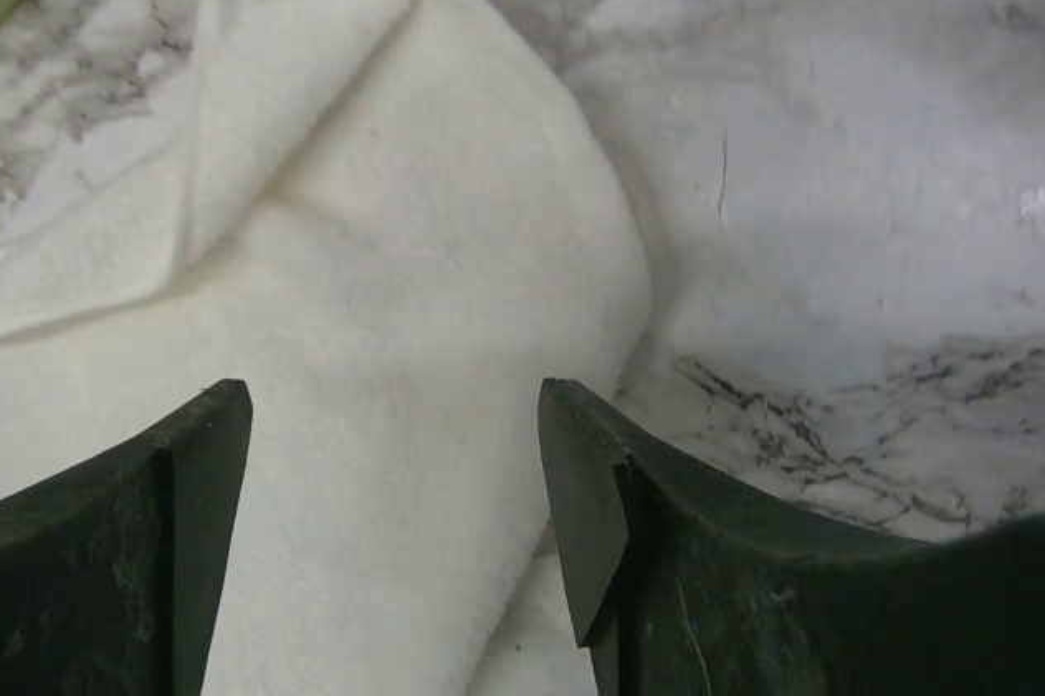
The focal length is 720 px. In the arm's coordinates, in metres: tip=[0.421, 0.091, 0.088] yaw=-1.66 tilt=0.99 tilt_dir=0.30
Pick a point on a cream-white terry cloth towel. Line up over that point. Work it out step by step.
Cream-white terry cloth towel: pixel (367, 250)
Going straight down, the gripper lands at: (520, 368)
Error right in the picture ≈ -0.050 m
Error up in the picture ≈ 0.036 m
Picture right, in the arm's axes = (cos(yaw), sin(yaw)) = (cos(-1.66), sin(-1.66)) = (-0.089, -0.996)
Picture up, in the arm's axes = (-sin(yaw), cos(yaw)) = (0.996, -0.089)
Move = error right × picture right + error up × picture up = -0.050 × (-0.089, -0.996) + 0.036 × (0.996, -0.089) = (0.040, 0.047) m
Target = tip + move = (0.421, 0.091) + (0.040, 0.047) = (0.461, 0.138) m
Length of the move = √(0.040² + 0.047²) = 0.062 m
Already lined up (within 0.02 m)? 0.062 ≥ 0.02, so no
